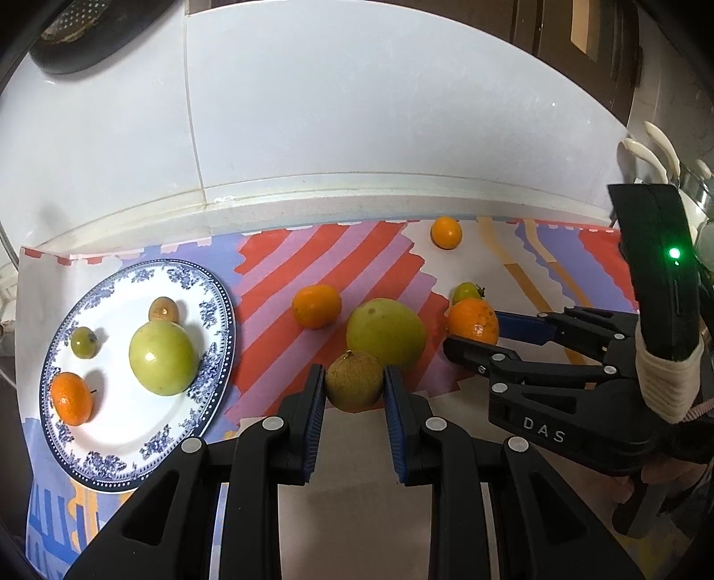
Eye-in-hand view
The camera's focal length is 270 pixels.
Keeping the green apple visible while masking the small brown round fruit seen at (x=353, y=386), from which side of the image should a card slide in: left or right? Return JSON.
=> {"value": "right"}
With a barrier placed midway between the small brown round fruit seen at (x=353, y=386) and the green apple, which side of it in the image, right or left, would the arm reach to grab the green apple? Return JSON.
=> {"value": "left"}
